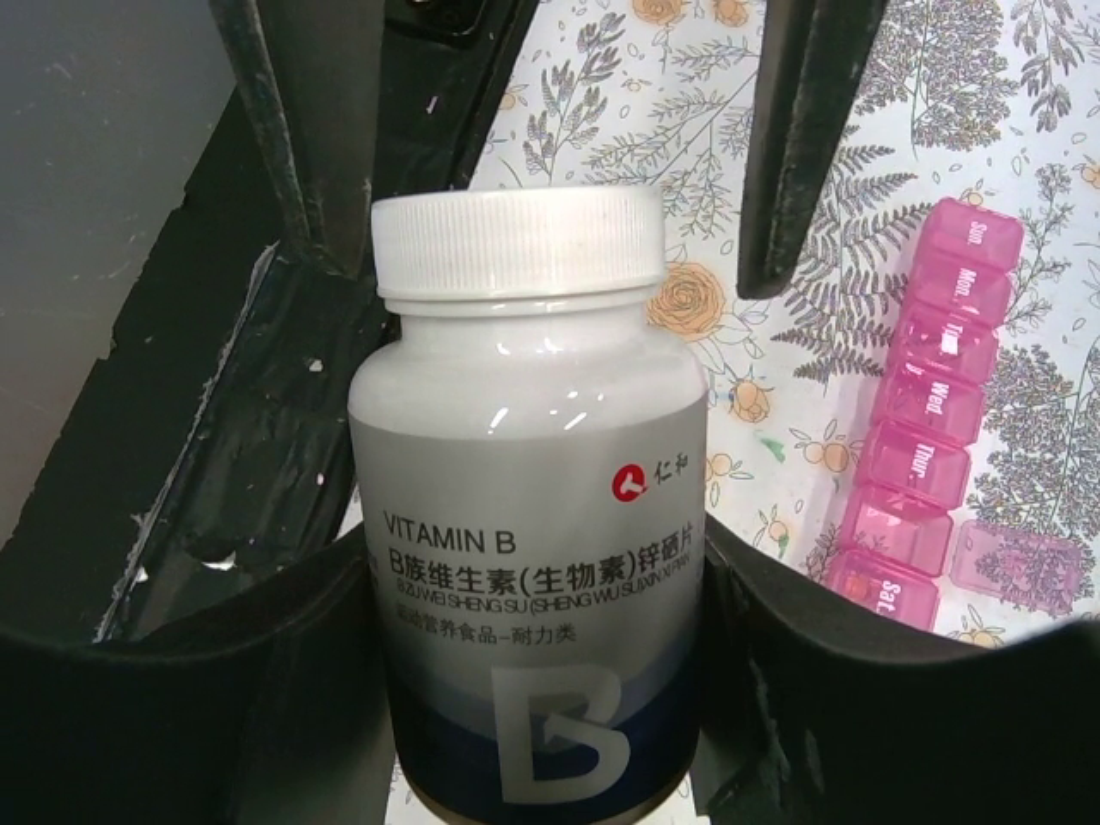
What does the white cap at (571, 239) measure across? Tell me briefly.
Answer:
1.1 centimeters wide.
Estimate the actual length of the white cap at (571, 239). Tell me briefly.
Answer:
Estimated 3.5 centimeters.
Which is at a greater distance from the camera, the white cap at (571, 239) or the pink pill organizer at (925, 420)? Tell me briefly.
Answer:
That would be the pink pill organizer.
